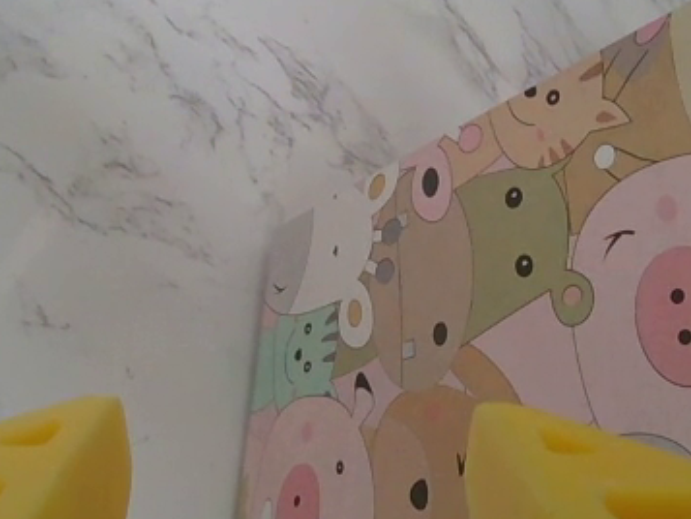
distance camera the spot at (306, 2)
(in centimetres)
34.0 centimetres
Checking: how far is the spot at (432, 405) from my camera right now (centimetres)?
19.3 centimetres
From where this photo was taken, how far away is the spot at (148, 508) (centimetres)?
23.7 centimetres
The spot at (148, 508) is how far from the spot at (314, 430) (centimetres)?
5.9 centimetres
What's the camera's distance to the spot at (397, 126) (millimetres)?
351 millimetres
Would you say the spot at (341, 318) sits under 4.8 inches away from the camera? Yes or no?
no
